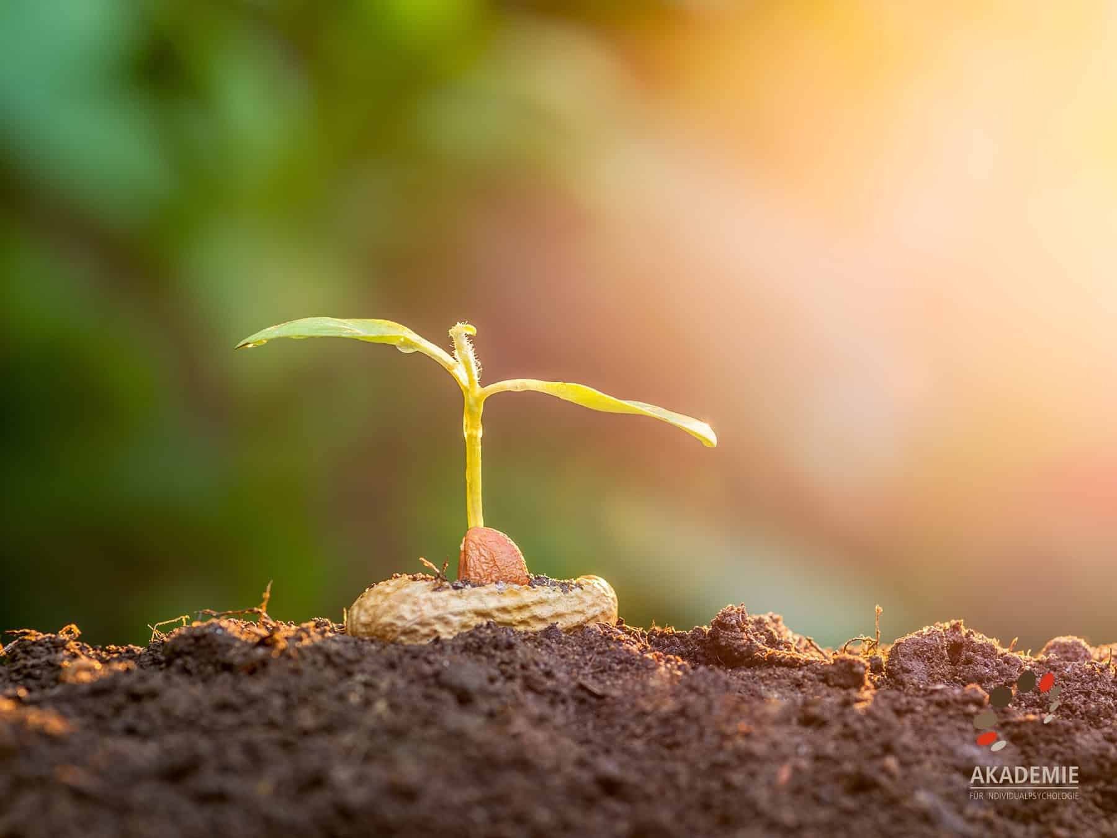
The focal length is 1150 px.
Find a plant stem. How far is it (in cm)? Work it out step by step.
Position in the image: (470, 421)
Edge pixels: (463, 323), (477, 524)
Apparent span = sqrt((477 - 463)**2 + (524 - 323)**2) = 201 px
Physical span ~ 3.1 cm
Distance = focal length * physical span / apparent span = 1150 * 3.1 / 201 = 17.7 cm
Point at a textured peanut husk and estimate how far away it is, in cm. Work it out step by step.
Position in the image: (476, 608)
Edge pixels: (349, 612), (614, 601)
Apparent span = sqrt((614 - 349)**2 + (612 - 601)**2) = 265 px
Physical span ~ 3.8 cm
Distance = focal length * physical span / apparent span = 1150 * 3.8 / 265 = 16.5 cm
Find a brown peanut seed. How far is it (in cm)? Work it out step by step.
Position in the image: (491, 558)
Edge pixels: (462, 544), (527, 575)
Apparent span = sqrt((527 - 462)**2 + (575 - 544)**2) = 72 px
Physical span ~ 1.1 cm
Distance = focal length * physical span / apparent span = 1150 * 1.1 / 72 = 17.6 cm
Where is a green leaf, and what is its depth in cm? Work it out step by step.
Position in the image: (608, 403)
Edge pixels: (485, 388), (713, 430)
Apparent span = sqrt((713 - 485)**2 + (430 - 388)**2) = 232 px
Physical span ~ 3.5 cm
Distance = focal length * physical span / apparent span = 1150 * 3.5 / 232 = 17.3 cm
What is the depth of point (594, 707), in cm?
14.2
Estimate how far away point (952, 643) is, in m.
0.17
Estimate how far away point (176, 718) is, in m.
0.13
